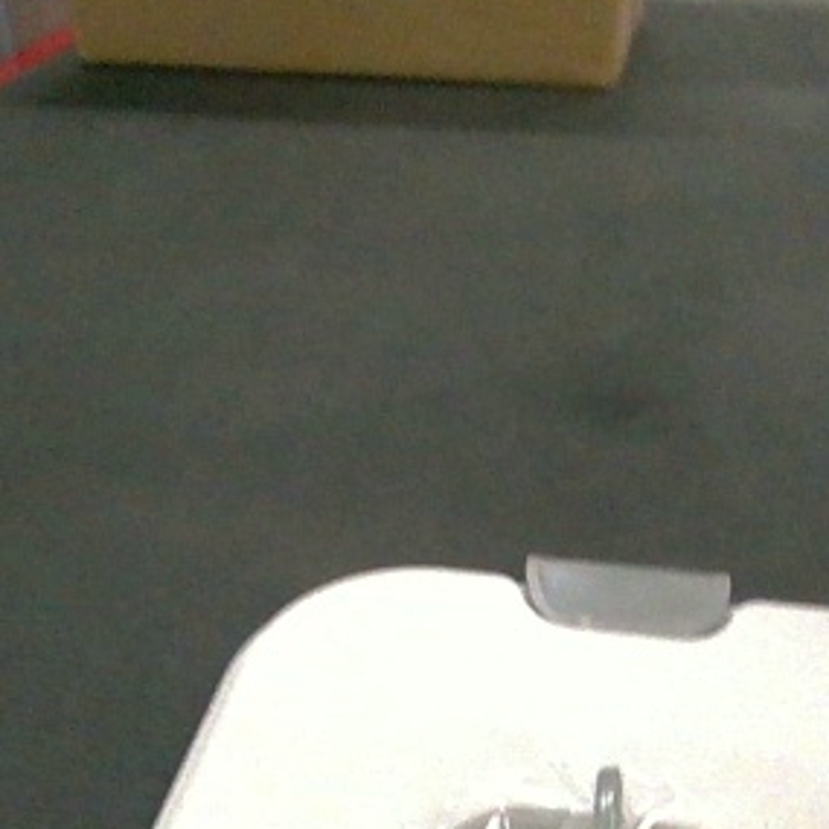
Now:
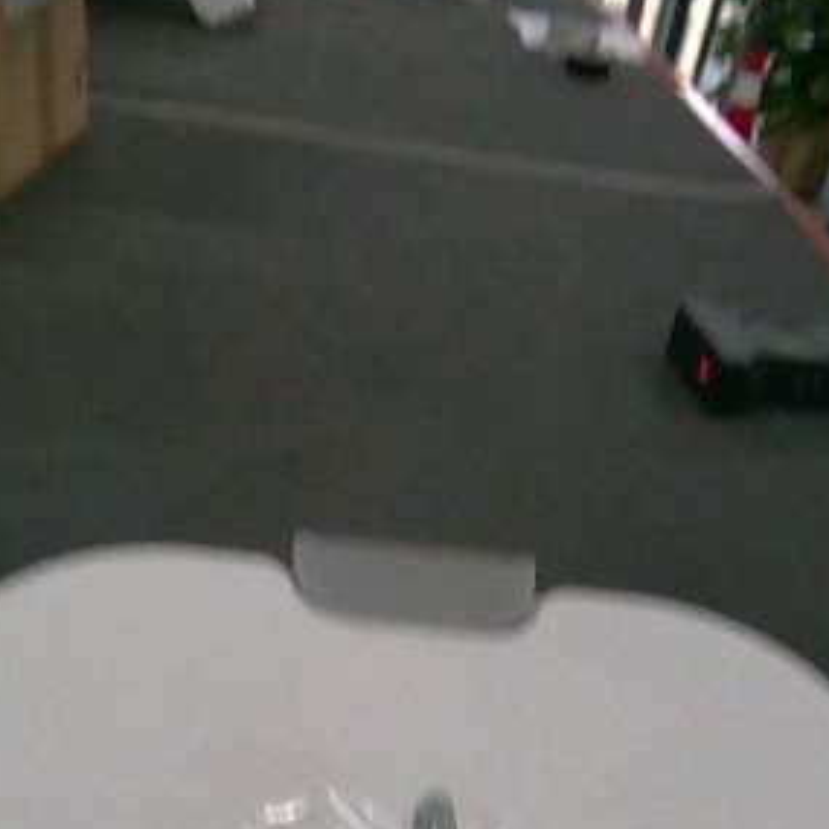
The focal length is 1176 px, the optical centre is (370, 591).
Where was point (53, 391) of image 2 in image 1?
[809, 252]
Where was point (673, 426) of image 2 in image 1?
out of view
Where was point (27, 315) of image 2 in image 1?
[721, 185]
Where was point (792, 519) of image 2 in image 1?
out of view
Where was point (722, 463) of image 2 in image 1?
out of view
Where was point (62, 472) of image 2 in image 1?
out of view
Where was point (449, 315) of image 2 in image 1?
out of view
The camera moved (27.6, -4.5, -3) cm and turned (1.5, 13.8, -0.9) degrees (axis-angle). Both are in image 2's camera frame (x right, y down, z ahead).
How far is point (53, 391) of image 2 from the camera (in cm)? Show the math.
In image 1: (809, 252)
Lens distortion: small
Corrected for the turn = (809, 252) rotated by (-1.5, -13.8, 0.9) degrees = (510, 308)
Disparity in x = 510 − 53 = 457 px
Pixels from centre = 510 − 370 = 140 px
Depth = (focal length × move right − pixels from centre × move ahead) ÷ disparity = (1176 × 27.6 − 140 × (-3)) ÷ 457 = (32457.6 − (-420)) ÷ 457 = 32877.6 ÷ 457 = 71.9 cm
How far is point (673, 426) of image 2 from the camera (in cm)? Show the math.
In image 1: out of view, so can't triangulate
Depth ≈ 78.8 cm
